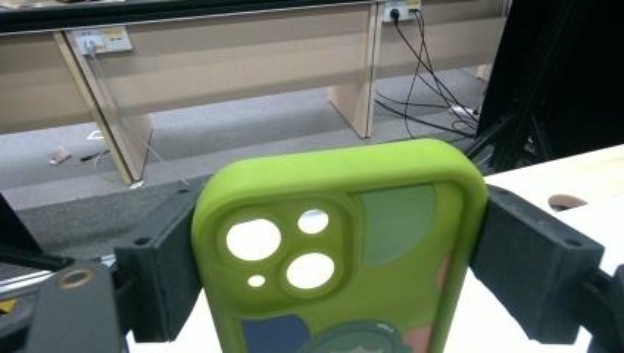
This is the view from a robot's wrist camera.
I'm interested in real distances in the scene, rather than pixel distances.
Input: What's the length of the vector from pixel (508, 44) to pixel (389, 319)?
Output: around 52.7 inches
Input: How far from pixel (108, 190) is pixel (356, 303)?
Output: around 67.3 inches
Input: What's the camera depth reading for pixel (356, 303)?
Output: around 3.7 inches
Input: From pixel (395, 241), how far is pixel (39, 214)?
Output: around 70.3 inches
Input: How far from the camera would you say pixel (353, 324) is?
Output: around 3.8 inches
